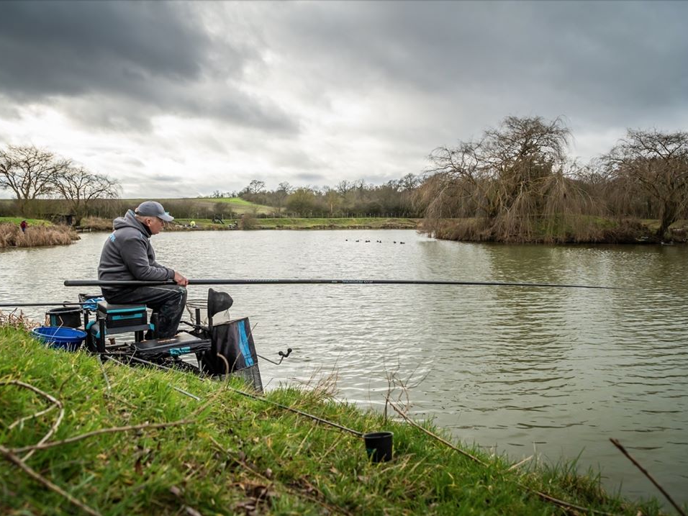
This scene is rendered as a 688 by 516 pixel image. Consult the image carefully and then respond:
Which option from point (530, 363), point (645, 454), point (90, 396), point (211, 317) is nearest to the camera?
point (90, 396)

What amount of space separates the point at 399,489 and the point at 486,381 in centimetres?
402

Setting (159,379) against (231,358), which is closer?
(159,379)

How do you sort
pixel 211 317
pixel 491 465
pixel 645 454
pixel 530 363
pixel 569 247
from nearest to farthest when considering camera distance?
pixel 491 465 → pixel 645 454 → pixel 211 317 → pixel 530 363 → pixel 569 247

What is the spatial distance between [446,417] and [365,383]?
1.40 metres

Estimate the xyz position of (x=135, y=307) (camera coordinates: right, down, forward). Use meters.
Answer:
(-2.31, 0.55, 5.52)

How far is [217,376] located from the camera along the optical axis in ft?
18.4

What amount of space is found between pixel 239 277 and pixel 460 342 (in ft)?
32.9

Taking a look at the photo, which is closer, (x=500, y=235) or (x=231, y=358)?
(x=231, y=358)

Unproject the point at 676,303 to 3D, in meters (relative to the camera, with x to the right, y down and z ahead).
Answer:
(7.97, 1.09, 12.22)

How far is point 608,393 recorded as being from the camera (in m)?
6.31

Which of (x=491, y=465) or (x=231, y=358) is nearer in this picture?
(x=491, y=465)

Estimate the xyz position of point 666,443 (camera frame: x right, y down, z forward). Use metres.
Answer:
(3.14, 1.81, 4.96)

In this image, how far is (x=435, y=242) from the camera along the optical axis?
36.5 meters

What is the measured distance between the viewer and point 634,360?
7.71 metres

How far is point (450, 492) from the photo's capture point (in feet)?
10.6

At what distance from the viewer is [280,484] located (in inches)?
109

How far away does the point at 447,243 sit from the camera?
115 feet

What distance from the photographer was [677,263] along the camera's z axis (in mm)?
20830

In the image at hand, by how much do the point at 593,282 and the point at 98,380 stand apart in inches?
609

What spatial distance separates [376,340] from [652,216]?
31914mm

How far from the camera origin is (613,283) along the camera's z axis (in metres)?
15.4

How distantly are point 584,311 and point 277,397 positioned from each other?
8.89 m
